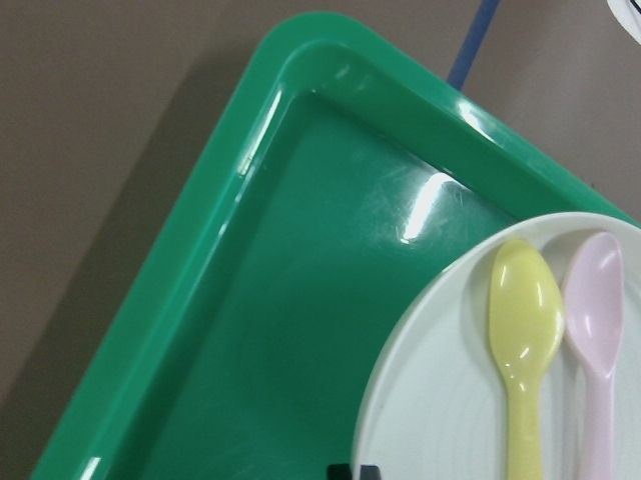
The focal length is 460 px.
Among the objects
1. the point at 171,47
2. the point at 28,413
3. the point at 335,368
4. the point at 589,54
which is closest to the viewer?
the point at 28,413

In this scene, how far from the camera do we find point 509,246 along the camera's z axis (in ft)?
0.582

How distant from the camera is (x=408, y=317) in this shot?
167 mm

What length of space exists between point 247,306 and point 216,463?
0.067m

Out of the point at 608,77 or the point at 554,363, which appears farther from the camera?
the point at 608,77

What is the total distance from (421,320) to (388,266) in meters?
0.066

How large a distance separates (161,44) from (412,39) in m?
0.127

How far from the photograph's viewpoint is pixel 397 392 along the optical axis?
0.163m

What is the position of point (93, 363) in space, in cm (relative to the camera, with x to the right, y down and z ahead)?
(-7.6, 4.1, 15.5)

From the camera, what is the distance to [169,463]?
18.9cm

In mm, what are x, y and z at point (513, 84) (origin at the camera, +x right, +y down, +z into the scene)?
(112, -92, 270)

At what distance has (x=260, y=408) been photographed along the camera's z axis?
205 millimetres

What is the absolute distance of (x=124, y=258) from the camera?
0.617ft

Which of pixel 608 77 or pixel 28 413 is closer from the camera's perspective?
pixel 28 413

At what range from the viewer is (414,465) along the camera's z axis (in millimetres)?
163

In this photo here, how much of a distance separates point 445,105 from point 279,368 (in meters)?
0.141

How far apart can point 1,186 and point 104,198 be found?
0.036 metres

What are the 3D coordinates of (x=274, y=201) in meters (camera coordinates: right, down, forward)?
(-0.021, -0.018, 0.211)

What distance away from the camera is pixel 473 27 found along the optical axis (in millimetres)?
260

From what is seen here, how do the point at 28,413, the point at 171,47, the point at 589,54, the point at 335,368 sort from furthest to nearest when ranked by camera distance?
1. the point at 589,54
2. the point at 335,368
3. the point at 171,47
4. the point at 28,413

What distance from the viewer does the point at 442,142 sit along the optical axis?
0.228m

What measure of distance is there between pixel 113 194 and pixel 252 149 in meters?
0.060
